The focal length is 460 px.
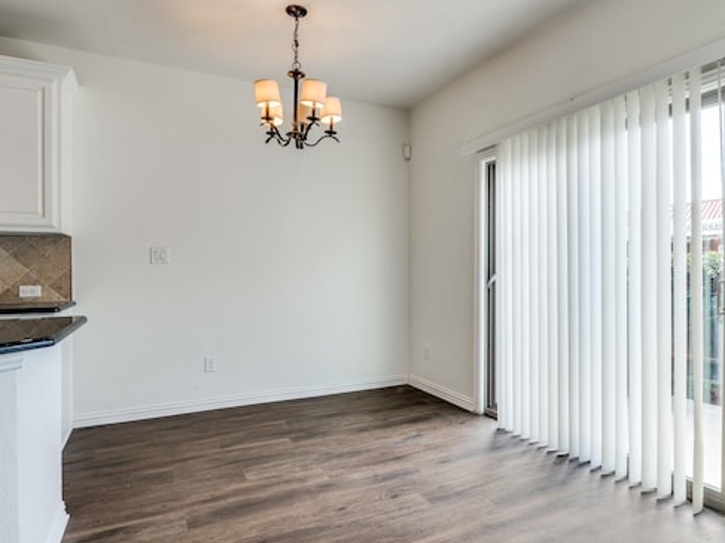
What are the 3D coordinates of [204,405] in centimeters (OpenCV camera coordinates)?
(-130, 111, 393)

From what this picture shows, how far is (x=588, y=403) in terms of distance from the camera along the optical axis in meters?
2.65

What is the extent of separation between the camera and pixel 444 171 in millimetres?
4117

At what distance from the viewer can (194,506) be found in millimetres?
2380

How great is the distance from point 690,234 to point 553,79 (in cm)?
136

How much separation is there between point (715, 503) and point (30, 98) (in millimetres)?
4550

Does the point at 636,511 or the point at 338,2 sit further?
the point at 338,2

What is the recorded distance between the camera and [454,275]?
4.00m

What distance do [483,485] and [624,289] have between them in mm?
1334

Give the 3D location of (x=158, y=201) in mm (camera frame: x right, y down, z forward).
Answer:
(-1619, -564, 3766)

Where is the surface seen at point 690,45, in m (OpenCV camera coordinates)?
(1.59, -1.10, 2.07)

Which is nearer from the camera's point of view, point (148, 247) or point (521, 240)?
point (521, 240)

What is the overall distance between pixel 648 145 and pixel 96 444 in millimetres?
3880

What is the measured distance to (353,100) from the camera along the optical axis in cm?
441

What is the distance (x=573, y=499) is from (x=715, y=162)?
182 centimetres

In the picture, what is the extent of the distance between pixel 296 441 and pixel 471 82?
3.09 meters

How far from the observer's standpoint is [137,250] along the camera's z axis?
3.72 metres

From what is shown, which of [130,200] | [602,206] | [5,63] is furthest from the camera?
[130,200]

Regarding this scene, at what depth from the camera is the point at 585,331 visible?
2653mm

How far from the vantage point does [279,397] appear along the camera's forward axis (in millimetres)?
4174

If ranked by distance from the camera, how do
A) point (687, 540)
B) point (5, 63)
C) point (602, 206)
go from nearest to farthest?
point (687, 540), point (602, 206), point (5, 63)

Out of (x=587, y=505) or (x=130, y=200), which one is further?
(x=130, y=200)

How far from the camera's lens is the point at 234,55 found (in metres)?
3.51
